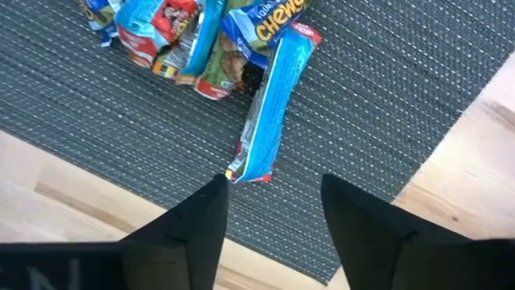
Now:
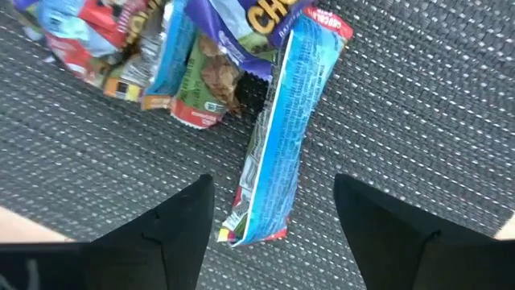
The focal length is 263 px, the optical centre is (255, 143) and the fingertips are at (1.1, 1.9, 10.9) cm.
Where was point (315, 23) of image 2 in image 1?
[296, 33]
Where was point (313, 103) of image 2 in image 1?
[293, 85]
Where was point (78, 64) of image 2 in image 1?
[146, 53]
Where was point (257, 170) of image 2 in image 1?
[254, 132]
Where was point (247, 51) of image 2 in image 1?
[253, 50]
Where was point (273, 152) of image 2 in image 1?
[265, 119]
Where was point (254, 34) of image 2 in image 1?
[259, 40]
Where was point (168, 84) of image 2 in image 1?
[196, 68]
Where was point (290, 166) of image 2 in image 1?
[276, 126]
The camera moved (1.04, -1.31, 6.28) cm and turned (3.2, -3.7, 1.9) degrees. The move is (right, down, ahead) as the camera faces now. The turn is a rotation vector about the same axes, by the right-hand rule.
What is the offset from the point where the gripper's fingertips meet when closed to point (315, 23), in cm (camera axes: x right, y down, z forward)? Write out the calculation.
Match in image 1: (296, 33)
Lens distortion: small
With the camera's turn undone = (296, 33) rotated by (-3.2, 3.7, -1.9) degrees = (309, 47)
Shift in y = 47 - 23 = 24 px
Pixels from centre = 47 - 143 = -96 px
Depth = (focal length · move down - pixels from centre · move ahead) / shift = (263 · (-1.31) - (-96) · 6.28) / 24 = (-344.53 - (-602.88)) / 24 = 258.35 / 24 = 10.8 cm
Right of the camera = (x - centre x) · depth / focal length = (315 - 255) · 10.8 / 263 = 2.5 cm
Down from the camera = (y - centre y) · depth / focal length = (23 - 143) · 10.8 / 263 = -4.9 cm
From the fingertips = (right, down, depth) - fingertips = (2.5, -4.9, 10.8) - (1.1, 1.9, 10.9) = (1.4, -6.8, -0.1) cm
Between the fingers? no
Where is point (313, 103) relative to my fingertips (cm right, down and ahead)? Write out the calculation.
Match in image 1: (293, 85)
Lens distortion: small
With the camera's turn undone = (293, 85) rotated by (-3.2, 3.7, -1.9) degrees = (308, 98)
Shift in x = 308 - 313 = -5 px, too small to triangulate
Depth by eye ≈ 10.8 cm
Right of the camera = (x - centre x) · depth / focal length = (313 - 255) · 10.8 / 263 = 2.4 cm
Down from the camera = (y - centre y) · depth / focal length = (103 - 143) · 10.8 / 263 = -1.6 cm
From the fingertips = (right, down, depth) - fingertips = (2.4, -1.6, 10.8) - (1.1, 1.9, 10.9) = (1.3, -3.5, -0.1) cm
Between the fingers? no
